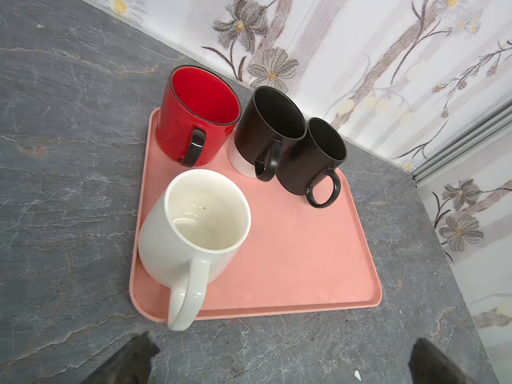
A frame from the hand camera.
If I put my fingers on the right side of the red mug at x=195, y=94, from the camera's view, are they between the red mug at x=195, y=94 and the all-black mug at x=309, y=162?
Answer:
yes
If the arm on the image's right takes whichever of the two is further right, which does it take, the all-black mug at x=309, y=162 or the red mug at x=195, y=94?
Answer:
the all-black mug
